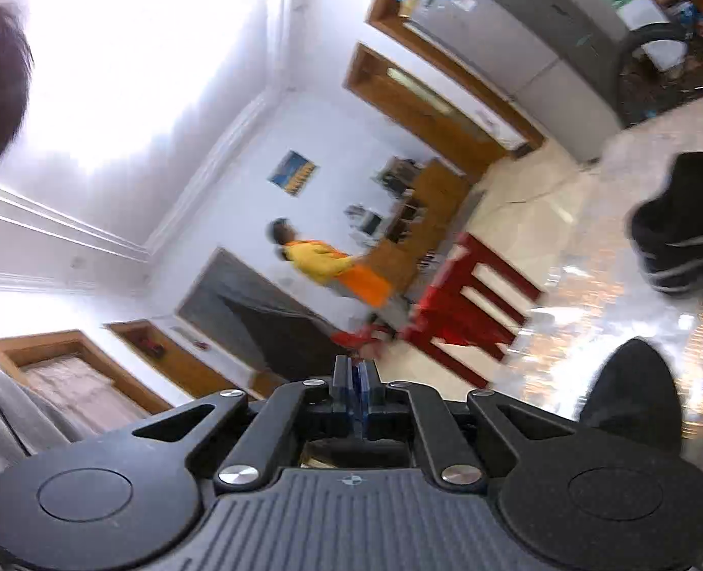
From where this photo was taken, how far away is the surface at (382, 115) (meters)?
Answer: 3.71 meters or so.
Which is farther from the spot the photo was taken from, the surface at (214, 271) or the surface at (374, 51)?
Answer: That's the surface at (214, 271).
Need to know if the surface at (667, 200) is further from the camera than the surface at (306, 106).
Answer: No.
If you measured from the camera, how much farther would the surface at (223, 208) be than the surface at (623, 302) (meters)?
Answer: It's 3.52 meters farther away.
